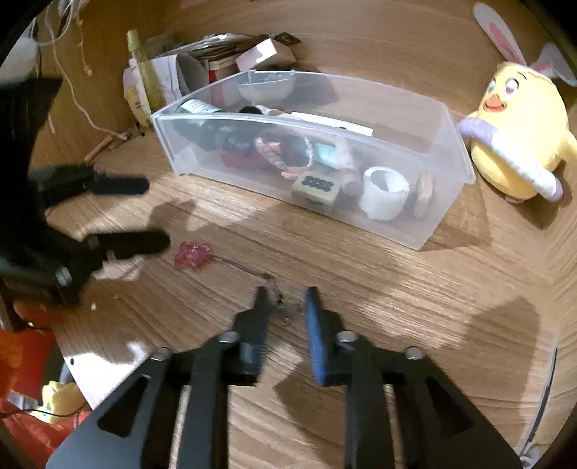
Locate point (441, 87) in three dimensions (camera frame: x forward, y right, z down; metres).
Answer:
(0.215, 0.238, -0.233)

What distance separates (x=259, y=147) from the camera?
0.14 m

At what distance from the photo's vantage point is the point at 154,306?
133 mm

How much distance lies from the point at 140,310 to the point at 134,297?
1.3cm

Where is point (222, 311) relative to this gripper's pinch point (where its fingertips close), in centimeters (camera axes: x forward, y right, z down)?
(0.0, -3.9, 0.8)

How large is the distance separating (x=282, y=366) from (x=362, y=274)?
0.07 m

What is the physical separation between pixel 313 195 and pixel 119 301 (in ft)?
0.56

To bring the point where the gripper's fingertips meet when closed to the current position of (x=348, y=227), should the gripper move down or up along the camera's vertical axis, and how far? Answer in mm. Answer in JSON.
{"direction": "up", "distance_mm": 46}

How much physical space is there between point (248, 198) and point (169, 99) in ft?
0.95

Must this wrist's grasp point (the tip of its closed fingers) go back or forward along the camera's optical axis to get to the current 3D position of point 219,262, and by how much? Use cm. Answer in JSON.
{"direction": "forward", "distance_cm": 2.3}

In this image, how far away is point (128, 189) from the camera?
15.5 centimetres

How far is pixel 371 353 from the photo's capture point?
0.221ft

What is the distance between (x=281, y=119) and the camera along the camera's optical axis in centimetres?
11.9

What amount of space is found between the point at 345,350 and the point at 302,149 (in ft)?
0.37

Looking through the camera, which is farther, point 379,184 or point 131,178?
point 131,178

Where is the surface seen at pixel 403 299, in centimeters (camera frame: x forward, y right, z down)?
(12.4, 7.5, 3.8)

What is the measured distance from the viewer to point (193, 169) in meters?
0.21

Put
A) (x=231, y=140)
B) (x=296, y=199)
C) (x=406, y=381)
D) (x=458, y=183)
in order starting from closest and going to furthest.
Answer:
(x=406, y=381), (x=458, y=183), (x=231, y=140), (x=296, y=199)

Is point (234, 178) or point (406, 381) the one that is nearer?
point (406, 381)

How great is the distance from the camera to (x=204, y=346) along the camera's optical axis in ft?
0.23

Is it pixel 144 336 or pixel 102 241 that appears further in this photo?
pixel 144 336

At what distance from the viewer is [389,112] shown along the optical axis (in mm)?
205

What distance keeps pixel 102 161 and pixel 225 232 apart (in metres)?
0.37

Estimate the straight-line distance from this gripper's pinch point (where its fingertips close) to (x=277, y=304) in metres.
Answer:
0.006

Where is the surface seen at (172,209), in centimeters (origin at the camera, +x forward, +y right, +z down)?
(19.1, -10.6, -2.9)

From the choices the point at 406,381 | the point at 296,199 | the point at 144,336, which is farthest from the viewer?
the point at 296,199

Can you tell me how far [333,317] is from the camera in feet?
0.31
